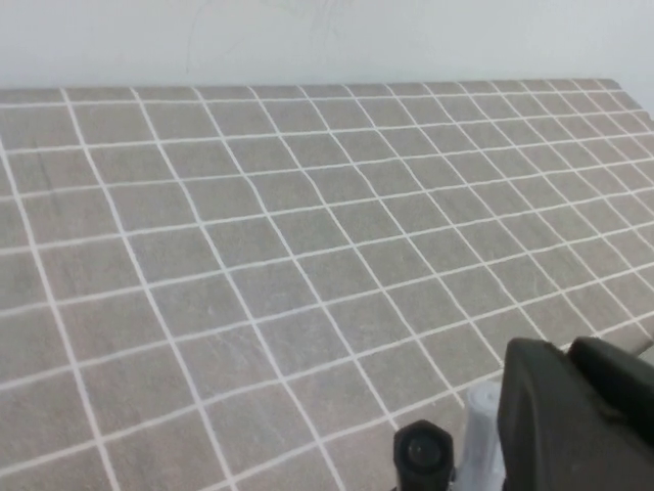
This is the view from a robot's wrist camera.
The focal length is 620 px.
How far is the spot at pixel <458, 324> from me, looking through this camera?
(A) 0.62 m (B) 0.40 m

B

Tell me whether the spot at pixel <393, 74> is closer to the camera than the spot at pixel <145, 35>.
(A) No (B) Yes

A

Which is more close to camera, the spot at pixel <32, 107> or the spot at pixel <517, 210>?
(A) the spot at pixel <32, 107> (B) the spot at pixel <517, 210>

A

Depth estimate for the spot at pixel <407, 203>, please.
(A) 0.46 m (B) 0.22 m (C) 0.11 m (D) 0.05 m

A

What's the depth to the spot at pixel <473, 161>?
(A) 0.33 m (B) 0.53 m

B

